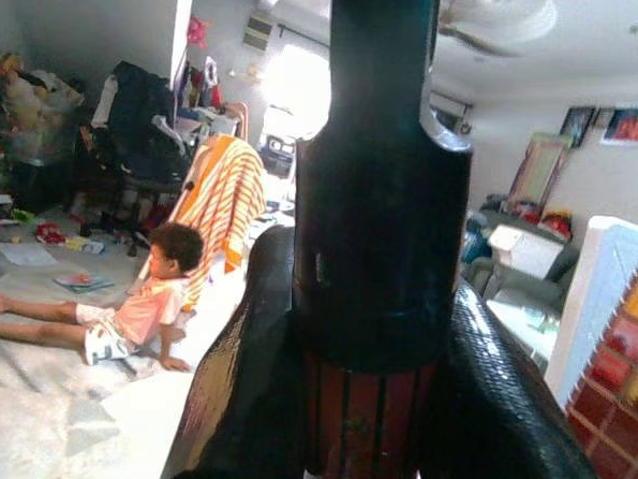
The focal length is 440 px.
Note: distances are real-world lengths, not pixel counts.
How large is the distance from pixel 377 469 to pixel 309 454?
0.011 metres

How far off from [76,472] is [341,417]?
1290 mm

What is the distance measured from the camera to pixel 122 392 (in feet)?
4.461

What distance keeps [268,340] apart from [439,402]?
0.084 ft

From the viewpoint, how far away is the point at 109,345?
1.477m

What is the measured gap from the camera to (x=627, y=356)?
1.811 feet

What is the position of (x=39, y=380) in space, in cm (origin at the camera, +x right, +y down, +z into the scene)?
(-82.5, 41.7, 130.1)

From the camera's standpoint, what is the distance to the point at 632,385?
1.763ft

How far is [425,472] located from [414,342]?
0.84 inches

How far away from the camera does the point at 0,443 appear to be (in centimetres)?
108.5

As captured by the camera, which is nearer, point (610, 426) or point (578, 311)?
point (610, 426)

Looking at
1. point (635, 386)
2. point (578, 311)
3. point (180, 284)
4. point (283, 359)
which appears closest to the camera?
point (283, 359)

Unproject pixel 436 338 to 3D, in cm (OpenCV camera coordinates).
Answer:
(1.6, 1.4, 6.0)

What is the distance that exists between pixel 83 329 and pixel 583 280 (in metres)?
1.462

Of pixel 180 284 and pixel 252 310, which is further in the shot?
pixel 180 284

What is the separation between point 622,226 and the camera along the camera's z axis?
77.1 cm

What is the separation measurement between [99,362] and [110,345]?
6.3cm

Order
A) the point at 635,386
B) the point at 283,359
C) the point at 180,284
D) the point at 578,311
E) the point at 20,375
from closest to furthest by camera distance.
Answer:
1. the point at 283,359
2. the point at 635,386
3. the point at 578,311
4. the point at 20,375
5. the point at 180,284

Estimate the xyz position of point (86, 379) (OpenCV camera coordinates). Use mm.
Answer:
(-719, 433, 1362)

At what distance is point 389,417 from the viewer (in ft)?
0.204

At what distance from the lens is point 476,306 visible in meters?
0.069

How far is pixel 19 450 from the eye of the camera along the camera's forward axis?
1.082 meters
